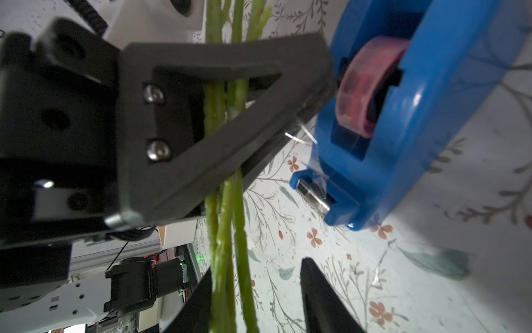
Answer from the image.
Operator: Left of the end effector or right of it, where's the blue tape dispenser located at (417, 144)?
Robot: right
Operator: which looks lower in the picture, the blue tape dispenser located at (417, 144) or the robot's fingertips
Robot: the robot's fingertips
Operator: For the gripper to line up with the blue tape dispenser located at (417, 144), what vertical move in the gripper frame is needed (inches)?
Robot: 2.4 up
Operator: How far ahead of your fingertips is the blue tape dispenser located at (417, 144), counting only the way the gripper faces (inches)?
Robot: 0.4
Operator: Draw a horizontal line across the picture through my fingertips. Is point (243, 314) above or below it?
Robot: below
